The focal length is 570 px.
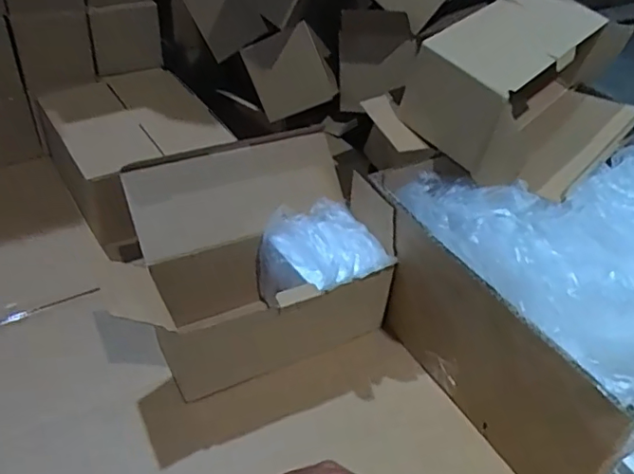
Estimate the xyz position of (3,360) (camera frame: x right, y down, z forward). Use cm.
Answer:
(-29.3, 11.6, 53.4)

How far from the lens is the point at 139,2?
741mm

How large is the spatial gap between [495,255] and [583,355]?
102mm

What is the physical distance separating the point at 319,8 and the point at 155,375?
1.616ft

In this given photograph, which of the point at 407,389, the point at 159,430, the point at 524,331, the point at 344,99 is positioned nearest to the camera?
the point at 524,331

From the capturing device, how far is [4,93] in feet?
2.188

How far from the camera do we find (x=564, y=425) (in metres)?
0.427

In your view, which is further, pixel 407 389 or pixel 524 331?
pixel 407 389

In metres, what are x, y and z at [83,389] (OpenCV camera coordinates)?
(-0.212, 0.138, 0.519)

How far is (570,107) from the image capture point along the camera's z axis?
649mm

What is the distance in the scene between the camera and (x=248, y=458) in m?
0.481

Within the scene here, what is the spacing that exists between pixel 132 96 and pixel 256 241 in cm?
30.8

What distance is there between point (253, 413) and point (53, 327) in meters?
0.220

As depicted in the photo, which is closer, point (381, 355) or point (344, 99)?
point (381, 355)

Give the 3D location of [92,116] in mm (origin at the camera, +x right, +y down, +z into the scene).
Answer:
(-286, -154, 728)

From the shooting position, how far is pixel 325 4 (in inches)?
28.68

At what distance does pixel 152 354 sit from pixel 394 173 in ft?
0.956

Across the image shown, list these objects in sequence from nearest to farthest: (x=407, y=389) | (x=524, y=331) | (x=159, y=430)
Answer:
(x=524, y=331)
(x=159, y=430)
(x=407, y=389)

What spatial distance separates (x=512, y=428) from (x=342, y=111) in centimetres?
41.1

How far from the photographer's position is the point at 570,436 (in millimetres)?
421

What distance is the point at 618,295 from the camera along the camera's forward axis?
1.347ft

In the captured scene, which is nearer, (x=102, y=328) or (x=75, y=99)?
(x=102, y=328)

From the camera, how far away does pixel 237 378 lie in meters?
0.538
